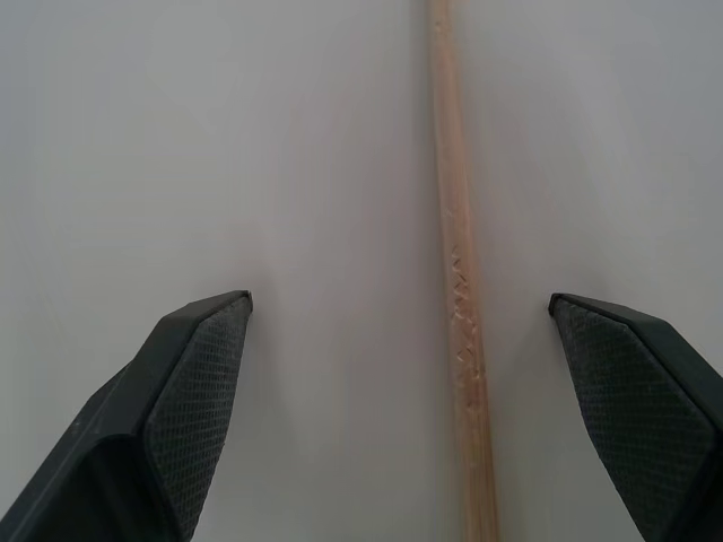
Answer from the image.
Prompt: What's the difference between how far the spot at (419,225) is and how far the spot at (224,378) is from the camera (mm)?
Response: About 26 mm further away.

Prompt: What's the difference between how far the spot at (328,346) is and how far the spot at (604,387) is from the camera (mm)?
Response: About 25 mm further away.

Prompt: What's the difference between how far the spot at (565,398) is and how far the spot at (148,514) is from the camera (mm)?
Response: About 38 mm further away.

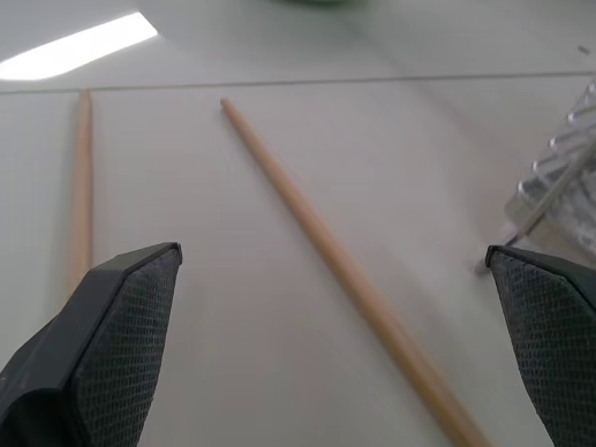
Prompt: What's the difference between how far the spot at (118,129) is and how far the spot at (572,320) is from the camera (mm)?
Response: About 117 mm further away.

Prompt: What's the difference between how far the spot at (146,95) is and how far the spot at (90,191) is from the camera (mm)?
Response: About 47 mm further away.

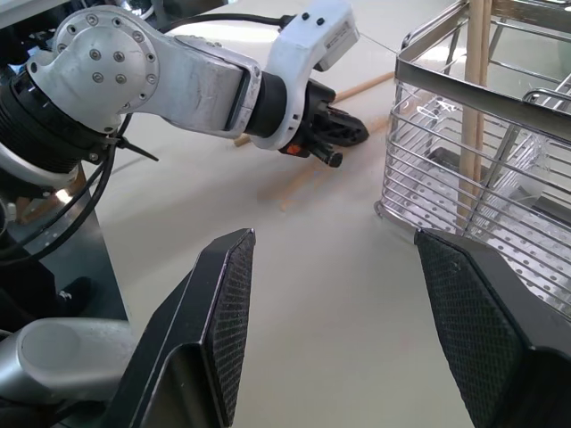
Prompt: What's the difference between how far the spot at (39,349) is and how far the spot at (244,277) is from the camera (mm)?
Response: About 272 mm further away.

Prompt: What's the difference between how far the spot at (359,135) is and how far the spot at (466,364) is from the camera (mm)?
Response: About 262 mm further away.

